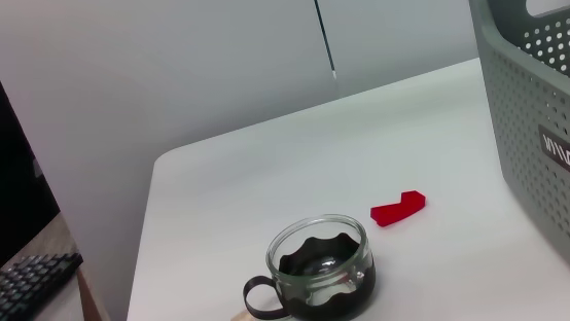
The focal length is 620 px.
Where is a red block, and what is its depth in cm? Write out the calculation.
Position in the image: (399, 208)
Endpoints: (373, 220), (424, 196)
Size in the image = √((424 - 373)² + (220 - 196)²) = 56 px
Real size ≈ 5.1 cm
Distance = focal length × real size / size in the image = 620 × 5.1 / 56 = 56.5 cm
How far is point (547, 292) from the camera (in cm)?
42.0
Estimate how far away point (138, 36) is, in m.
0.77
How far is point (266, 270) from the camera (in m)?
0.52
